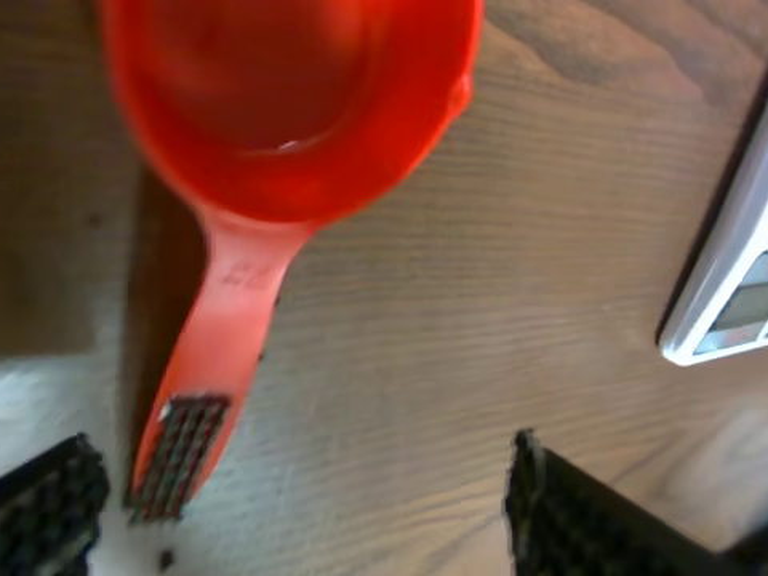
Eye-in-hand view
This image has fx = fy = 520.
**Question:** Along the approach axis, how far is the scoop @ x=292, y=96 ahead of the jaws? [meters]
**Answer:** Still 0.049 meters.

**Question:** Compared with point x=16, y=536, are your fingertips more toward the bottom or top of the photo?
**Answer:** The fingertips are nearer the top of the photo than point x=16, y=536.

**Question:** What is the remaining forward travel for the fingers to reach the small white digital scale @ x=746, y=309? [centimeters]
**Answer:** Something like 14.4 centimeters.

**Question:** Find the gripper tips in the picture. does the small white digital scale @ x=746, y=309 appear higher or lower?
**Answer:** In the picture, the small white digital scale @ x=746, y=309 appears higher than the gripper tips.

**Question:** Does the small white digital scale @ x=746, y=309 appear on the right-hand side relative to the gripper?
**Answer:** yes

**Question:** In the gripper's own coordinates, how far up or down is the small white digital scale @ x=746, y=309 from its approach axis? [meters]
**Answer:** You'd move 0.043 meters down.

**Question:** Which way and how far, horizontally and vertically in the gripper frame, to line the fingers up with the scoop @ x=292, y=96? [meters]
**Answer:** You'd move 0.004 meters left and 0.060 meters up.

